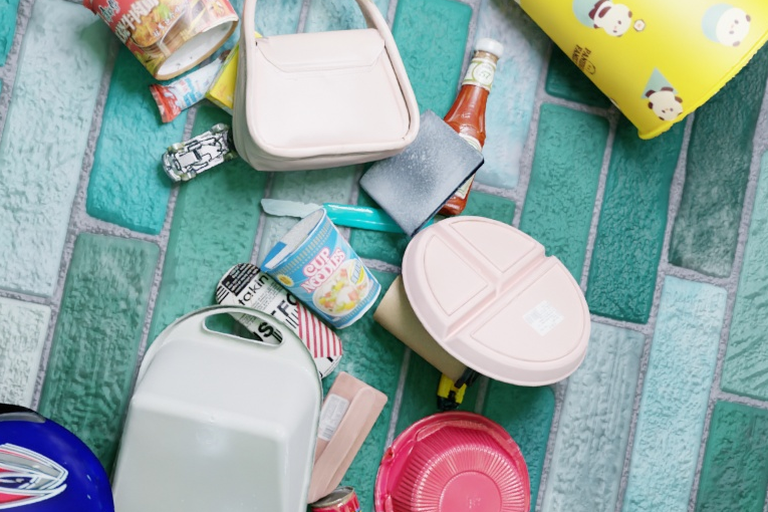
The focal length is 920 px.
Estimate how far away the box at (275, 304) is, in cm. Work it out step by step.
Endpoints: (223, 274), (335, 369)
True size ≈ 16.4 cm
Apparent size = √((335 - 223)² + (369 - 274)²) = 147 px
Depth = focal length × true size / apparent size = 920 × 16.4 / 147 = 102.6 cm
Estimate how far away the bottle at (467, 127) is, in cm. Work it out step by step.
Endpoints: (482, 37), (448, 216)
True size ≈ 21.1 cm
Apparent size = √((482 - 448)² + (216 - 37)²) = 182 px
Depth = focal length × true size / apparent size = 920 × 21.1 / 182 = 106.7 cm
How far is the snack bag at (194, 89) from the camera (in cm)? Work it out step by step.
Endpoints: (150, 90), (238, 48)
True size ≈ 10.9 cm
Apparent size = √((238 - 150)² + (90 - 48)²) = 98 px
Depth = focal length × true size / apparent size = 920 × 10.9 / 98 = 102.3 cm
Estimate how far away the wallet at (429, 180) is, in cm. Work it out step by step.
Endpoints: (458, 133), (383, 210)
True size ≈ 12.1 cm
Apparent size = √((458 - 383)² + (210 - 133)²) = 107 px
Depth = focal length × true size / apparent size = 920 × 12.1 / 107 = 104.0 cm
